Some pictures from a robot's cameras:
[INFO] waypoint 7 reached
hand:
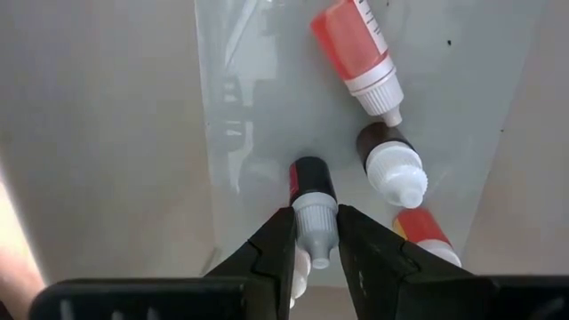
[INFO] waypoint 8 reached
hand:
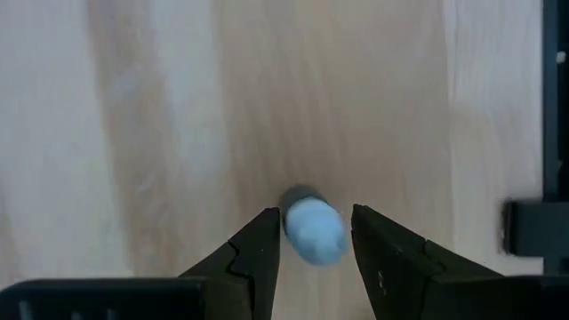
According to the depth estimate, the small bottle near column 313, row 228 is 9.8 cm from the camera.
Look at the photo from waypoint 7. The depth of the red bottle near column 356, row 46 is 8.9 cm.
